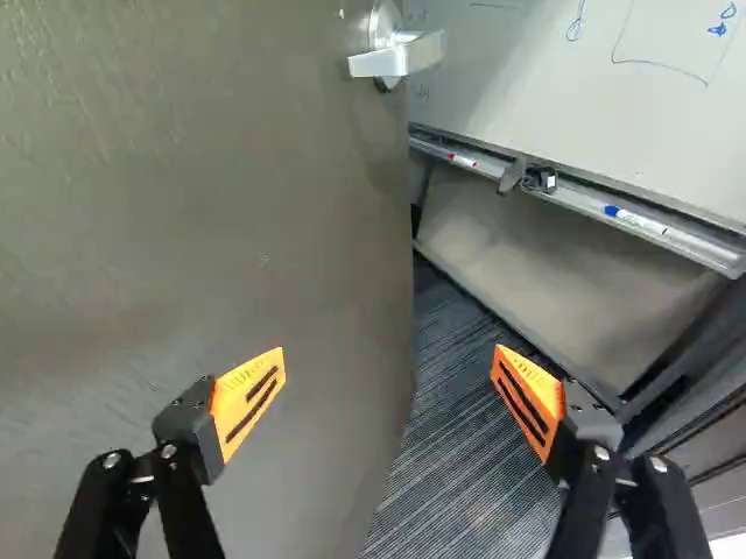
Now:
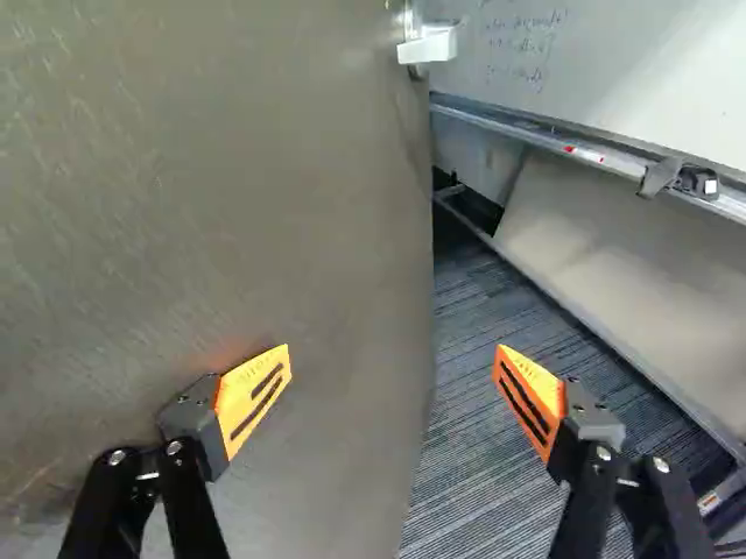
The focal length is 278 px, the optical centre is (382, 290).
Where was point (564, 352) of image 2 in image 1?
[476, 335]
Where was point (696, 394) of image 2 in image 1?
[578, 358]
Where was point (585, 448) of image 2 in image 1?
on the gripper
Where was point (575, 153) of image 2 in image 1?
[455, 159]
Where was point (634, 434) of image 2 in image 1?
hidden
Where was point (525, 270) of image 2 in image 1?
[442, 266]
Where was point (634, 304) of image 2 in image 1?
[524, 287]
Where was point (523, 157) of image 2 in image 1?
[431, 166]
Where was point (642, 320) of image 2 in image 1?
[532, 300]
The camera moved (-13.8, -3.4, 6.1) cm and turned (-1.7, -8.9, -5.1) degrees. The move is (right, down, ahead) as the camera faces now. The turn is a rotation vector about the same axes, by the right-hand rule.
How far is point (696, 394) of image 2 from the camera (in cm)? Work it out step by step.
In image 1: (578, 358)
Lens distortion: too large to triangulate
Depth ≈ 82.2 cm
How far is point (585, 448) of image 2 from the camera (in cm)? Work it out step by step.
In image 1: it moves with the camera, so can't triangulate
Depth ≈ 10.4 cm
